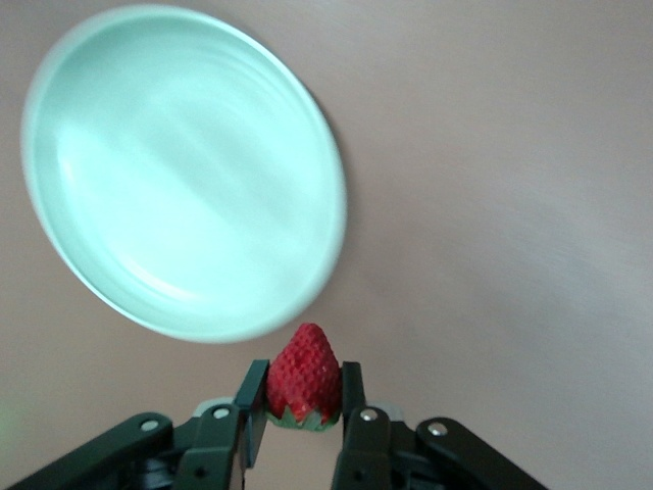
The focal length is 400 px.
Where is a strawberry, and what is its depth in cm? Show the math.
Position in the image: (304, 382)
Edges: (304, 324), (304, 429)
Size in pixels = 429 - 324 = 105 px
True size: about 3.9 cm
Depth = focal length * true size / size in pixels = 400 * 3.9 / 105 = 14.9 cm
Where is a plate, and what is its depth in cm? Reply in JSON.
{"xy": [185, 178], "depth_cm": 25.6}
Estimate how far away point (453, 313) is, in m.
0.266
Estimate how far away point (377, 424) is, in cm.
11.4
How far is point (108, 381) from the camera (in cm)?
33.7
